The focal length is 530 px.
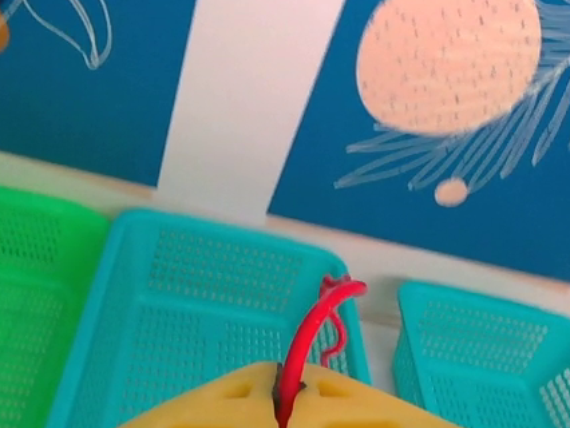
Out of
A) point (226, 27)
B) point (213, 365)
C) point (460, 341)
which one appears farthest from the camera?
point (460, 341)

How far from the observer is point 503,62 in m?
0.490

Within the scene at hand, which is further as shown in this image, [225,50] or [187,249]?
[187,249]

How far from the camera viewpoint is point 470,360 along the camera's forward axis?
0.671 meters

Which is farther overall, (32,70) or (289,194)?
(289,194)

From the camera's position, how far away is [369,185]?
22.63 inches

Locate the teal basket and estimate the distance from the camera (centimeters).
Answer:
[212,226], 58.0 centimeters

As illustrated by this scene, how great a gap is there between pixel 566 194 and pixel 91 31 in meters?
0.524

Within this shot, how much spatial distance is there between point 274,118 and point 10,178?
0.293 meters

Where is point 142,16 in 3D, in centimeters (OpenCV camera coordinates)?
(-12.6, -17.4, 45.6)

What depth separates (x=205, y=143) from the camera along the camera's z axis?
0.538m

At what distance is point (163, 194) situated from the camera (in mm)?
576

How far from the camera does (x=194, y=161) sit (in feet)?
1.805

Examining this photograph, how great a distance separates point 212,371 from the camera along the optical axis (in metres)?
0.560

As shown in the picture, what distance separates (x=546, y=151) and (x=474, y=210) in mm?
98

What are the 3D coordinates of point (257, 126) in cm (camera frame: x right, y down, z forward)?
(-2.8, -8.8, 52.7)

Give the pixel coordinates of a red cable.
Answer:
(309, 325)

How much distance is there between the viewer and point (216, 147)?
540mm

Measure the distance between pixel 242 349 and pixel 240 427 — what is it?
1.763 ft
